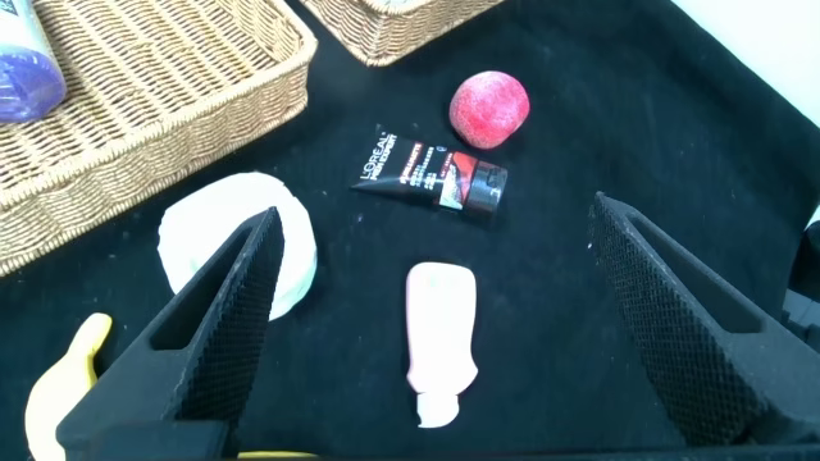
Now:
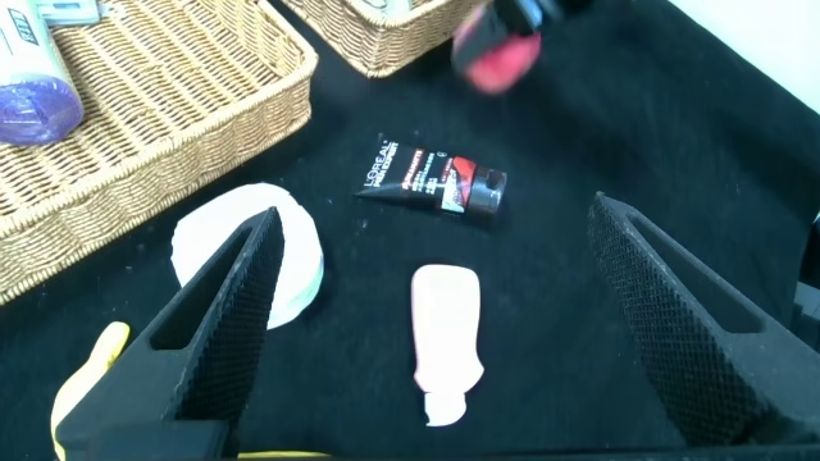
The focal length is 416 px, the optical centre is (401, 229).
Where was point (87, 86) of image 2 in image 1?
[71, 62]
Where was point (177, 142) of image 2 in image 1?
[166, 126]
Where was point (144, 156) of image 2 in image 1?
[130, 140]
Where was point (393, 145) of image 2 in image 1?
[392, 137]
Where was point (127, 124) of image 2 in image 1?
[113, 105]
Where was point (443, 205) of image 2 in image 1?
[442, 201]
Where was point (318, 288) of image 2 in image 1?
[310, 283]
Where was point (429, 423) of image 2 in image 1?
[421, 424]
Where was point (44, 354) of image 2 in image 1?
[18, 345]
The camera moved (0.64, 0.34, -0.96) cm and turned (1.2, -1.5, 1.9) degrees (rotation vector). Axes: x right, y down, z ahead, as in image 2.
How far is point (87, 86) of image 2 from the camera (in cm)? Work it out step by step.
In image 1: (71, 62)
Lens distortion: small
Without the rotation = (71, 62) rotated by (-1.2, 1.5, -1.9) degrees = (86, 86)
Shift in x = 86 - 87 = -1 px, too small to triangulate
Estimated depth ≈ 34.3 cm
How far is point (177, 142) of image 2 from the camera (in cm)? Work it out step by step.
In image 1: (166, 126)
Lens distortion: small
Without the rotation = (166, 126) rotated by (-1.2, 1.5, -1.9) degrees = (178, 144)
Shift in y = 144 - 142 = 2 px, too small to triangulate
Estimated depth ≈ 27.8 cm
